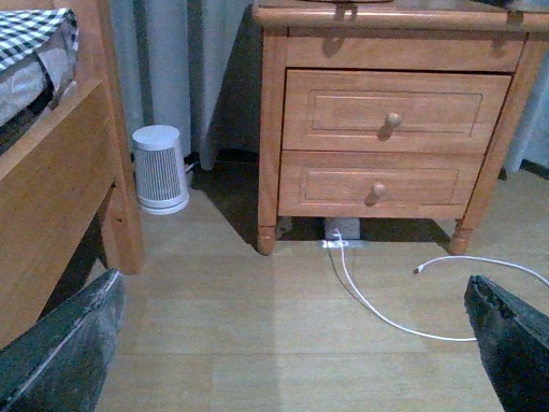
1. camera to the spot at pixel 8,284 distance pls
About 0.378 metres.
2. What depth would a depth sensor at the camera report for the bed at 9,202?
About 0.381 metres.
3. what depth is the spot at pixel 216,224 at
About 1.045 metres.
